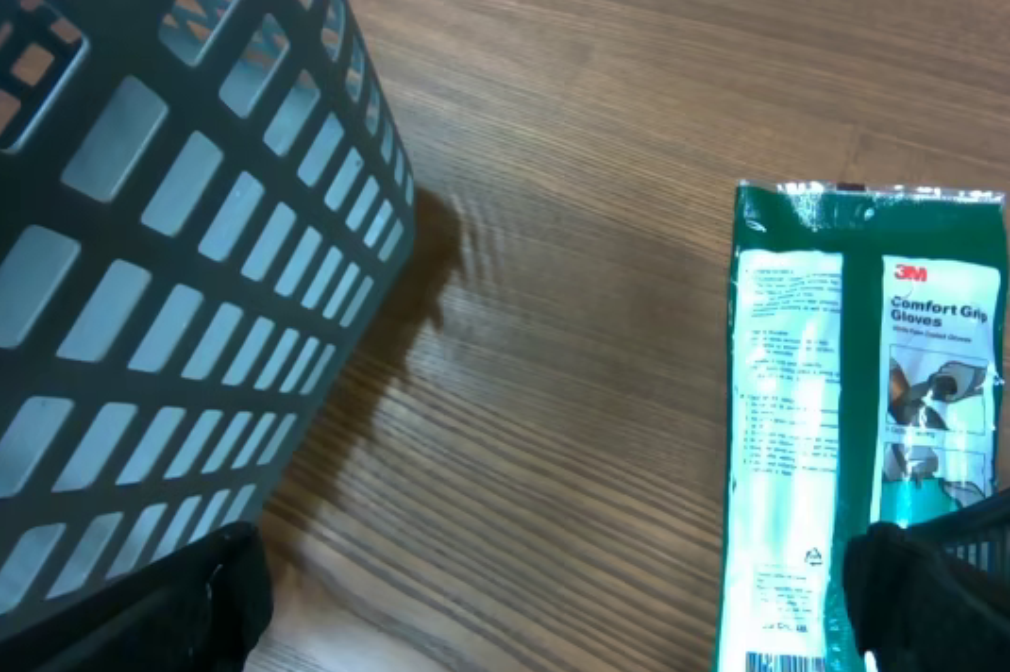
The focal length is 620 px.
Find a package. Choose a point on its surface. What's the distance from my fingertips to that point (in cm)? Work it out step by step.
Where the fingertips would meet: at (559, 556), depth: about 9.5 cm
Package: at (869, 287), depth: about 30.7 cm
Ahead = object depth - fingertip depth = 30.7 - 9.5 = 21.2 cm
Right of the fingertips: about 15.4 cm
Down from the fingertips: about -6.0 cm
Total distance = sqrt(ahead^2 + right^2 + down^2) = sqrt(21.2^2 + 15.4^2 + (-6.0)^2) = 26.9 cm
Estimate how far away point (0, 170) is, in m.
0.112
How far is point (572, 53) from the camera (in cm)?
36.9
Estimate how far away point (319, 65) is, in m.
0.183
